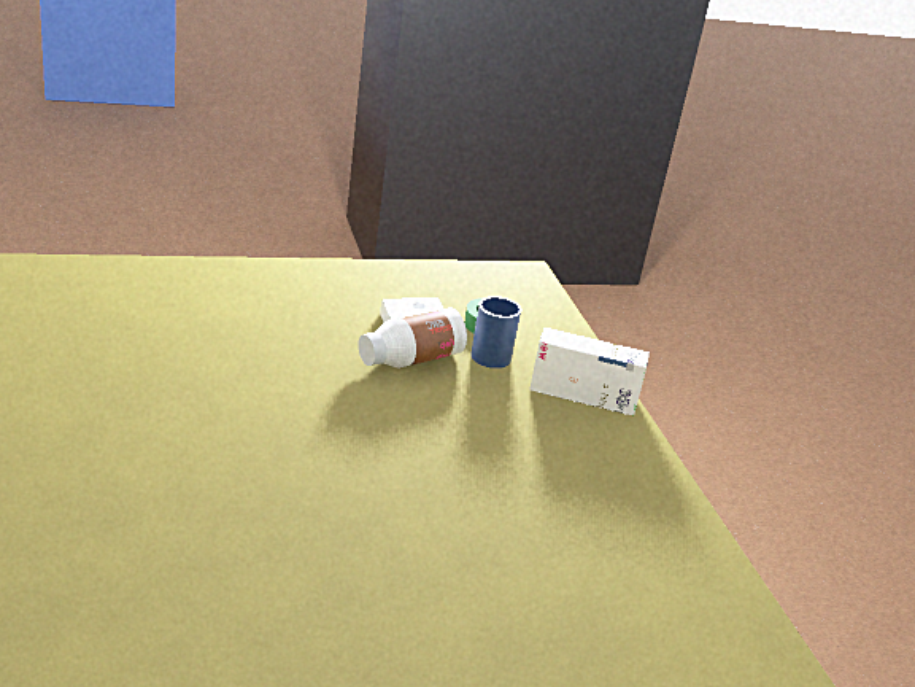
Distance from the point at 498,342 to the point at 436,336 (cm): 6
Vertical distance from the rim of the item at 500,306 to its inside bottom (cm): 6
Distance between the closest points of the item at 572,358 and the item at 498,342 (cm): 3
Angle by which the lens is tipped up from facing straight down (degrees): 60
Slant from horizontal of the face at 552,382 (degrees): 90
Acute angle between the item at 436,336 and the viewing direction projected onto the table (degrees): 51
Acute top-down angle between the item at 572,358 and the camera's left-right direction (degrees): 14
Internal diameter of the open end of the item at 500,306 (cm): 4
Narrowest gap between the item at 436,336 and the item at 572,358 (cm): 7
